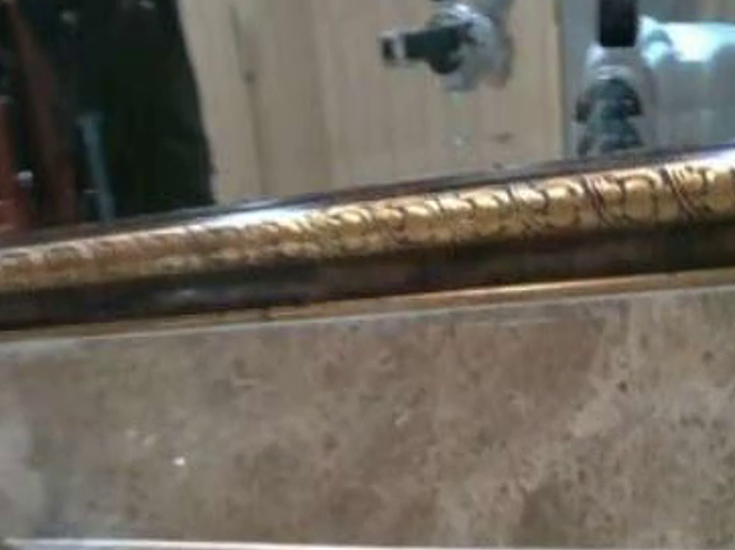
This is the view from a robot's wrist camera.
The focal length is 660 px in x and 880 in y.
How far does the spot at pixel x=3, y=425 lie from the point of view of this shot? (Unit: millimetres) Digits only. 523
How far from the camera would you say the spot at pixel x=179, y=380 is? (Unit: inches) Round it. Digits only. 18
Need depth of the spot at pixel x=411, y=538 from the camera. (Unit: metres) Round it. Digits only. 0.42
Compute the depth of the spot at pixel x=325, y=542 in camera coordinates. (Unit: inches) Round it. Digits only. 18
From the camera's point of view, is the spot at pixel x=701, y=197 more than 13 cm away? Yes.
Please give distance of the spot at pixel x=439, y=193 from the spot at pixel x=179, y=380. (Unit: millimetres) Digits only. 210
